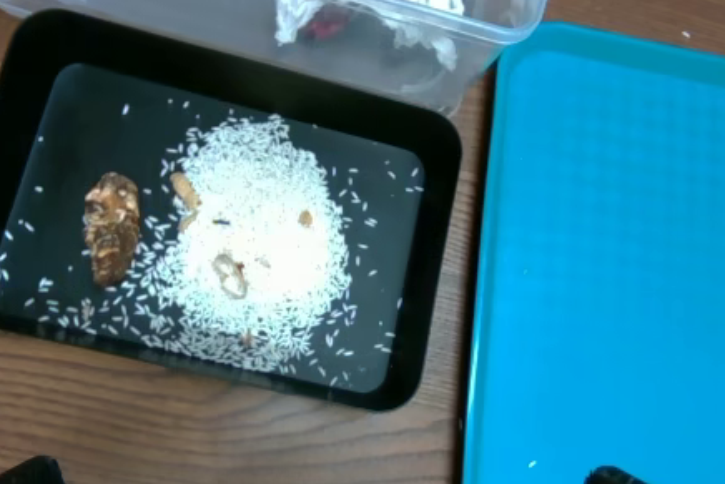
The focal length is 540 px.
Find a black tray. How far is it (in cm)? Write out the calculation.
Location: (85, 67)
Opposite edges: (165, 365), (241, 58)
Apparent size = √((241 − 165)² + (365 − 58)²) = 316 px
Physical size ≈ 18.9 cm
Distance from the camera = focal length × physical size / apparent size = 540 × 18.9 / 316 = 32.3 cm
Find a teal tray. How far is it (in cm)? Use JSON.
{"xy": [665, 303], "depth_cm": 37.6}
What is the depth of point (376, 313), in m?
0.346
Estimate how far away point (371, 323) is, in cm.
34.4
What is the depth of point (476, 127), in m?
0.380
